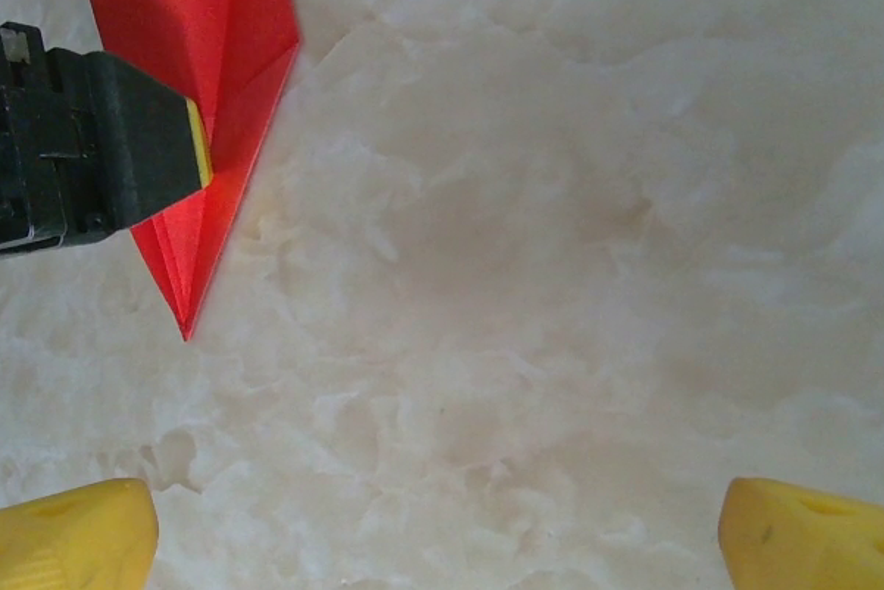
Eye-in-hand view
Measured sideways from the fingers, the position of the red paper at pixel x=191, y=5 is 11.2 cm left.
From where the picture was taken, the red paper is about 26.5 cm away.
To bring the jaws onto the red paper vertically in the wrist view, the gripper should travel 7.6 cm up.
